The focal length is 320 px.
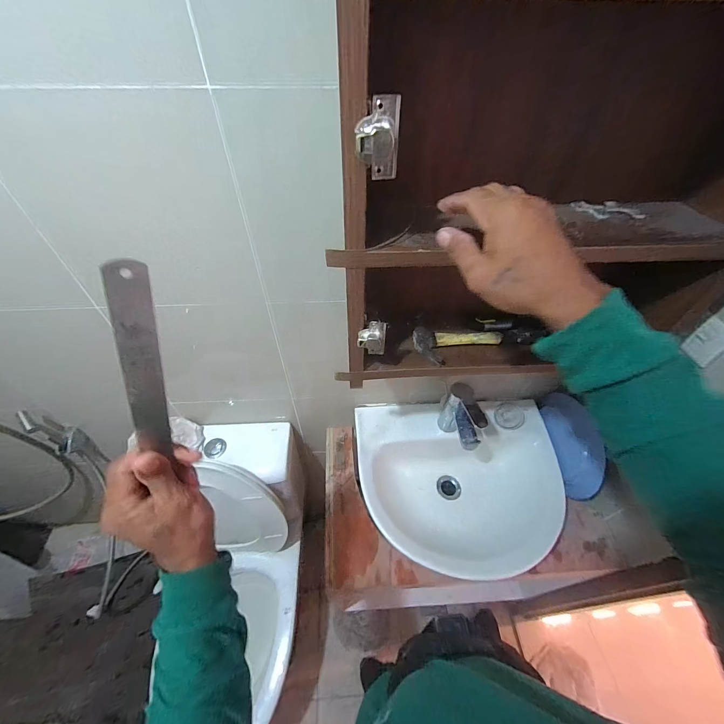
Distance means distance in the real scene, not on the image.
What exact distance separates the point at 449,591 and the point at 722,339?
111.6 centimetres

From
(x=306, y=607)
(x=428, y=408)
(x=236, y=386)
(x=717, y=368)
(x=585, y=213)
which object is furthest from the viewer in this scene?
(x=306, y=607)

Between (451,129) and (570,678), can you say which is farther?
(570,678)

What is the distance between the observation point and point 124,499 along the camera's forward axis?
0.280 m

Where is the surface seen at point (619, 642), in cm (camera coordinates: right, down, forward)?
(76.0, 82.9, 93.3)

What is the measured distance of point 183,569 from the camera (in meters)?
0.305

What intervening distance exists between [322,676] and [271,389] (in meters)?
0.928

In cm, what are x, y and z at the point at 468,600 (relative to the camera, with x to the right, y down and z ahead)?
(37.5, 83.9, 111.4)

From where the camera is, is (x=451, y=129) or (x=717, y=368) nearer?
(x=451, y=129)

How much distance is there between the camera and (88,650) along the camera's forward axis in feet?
2.859

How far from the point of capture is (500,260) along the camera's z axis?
0.256 m

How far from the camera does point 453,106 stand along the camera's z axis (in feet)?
1.211

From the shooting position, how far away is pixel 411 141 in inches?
15.80

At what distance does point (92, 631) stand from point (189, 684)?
3.231 ft

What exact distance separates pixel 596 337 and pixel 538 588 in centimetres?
109.9

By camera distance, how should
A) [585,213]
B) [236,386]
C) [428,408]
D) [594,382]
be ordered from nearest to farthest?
[594,382]
[585,213]
[428,408]
[236,386]

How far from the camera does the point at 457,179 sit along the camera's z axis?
0.422 meters

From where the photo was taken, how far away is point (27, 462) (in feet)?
3.772

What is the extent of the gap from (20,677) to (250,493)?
2.242 feet

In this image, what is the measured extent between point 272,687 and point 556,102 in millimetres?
1214

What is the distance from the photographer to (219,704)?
0.950ft

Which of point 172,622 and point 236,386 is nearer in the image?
point 172,622

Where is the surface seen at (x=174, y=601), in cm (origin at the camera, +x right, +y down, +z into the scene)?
(-17.9, 22.9, 30.3)
